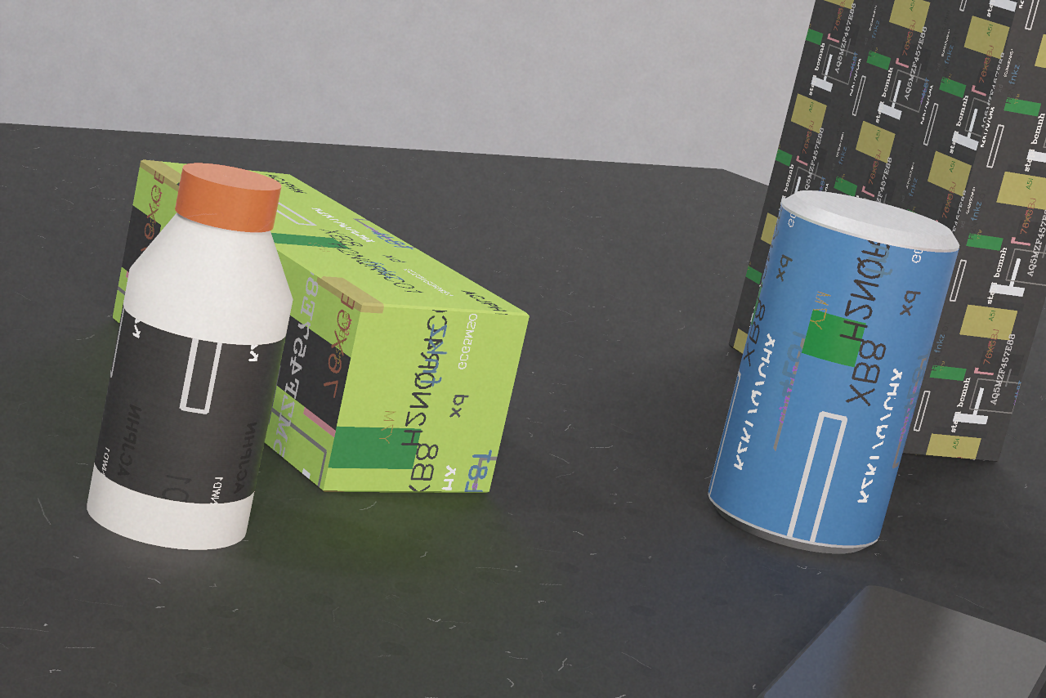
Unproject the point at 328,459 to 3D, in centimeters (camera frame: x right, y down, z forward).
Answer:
(-6.5, 3.7, 73.3)

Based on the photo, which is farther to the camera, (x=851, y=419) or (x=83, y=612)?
(x=851, y=419)

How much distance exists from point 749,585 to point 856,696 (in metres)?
0.105

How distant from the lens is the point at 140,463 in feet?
2.132

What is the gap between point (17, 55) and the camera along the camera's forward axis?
3.857m

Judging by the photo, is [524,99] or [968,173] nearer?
[968,173]

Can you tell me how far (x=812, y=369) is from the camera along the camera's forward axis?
0.773 metres

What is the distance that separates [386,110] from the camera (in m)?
3.774

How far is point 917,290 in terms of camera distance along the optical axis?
0.768 m

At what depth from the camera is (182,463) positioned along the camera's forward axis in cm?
64.9

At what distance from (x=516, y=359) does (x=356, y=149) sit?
0.653 metres

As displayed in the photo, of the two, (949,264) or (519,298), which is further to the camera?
(519,298)

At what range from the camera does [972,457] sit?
0.971 metres

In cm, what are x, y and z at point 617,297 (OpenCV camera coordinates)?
(4.9, -2.7, 113.6)

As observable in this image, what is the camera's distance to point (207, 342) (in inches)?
25.18

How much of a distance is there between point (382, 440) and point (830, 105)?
1.217 feet

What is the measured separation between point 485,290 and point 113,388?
0.167 meters
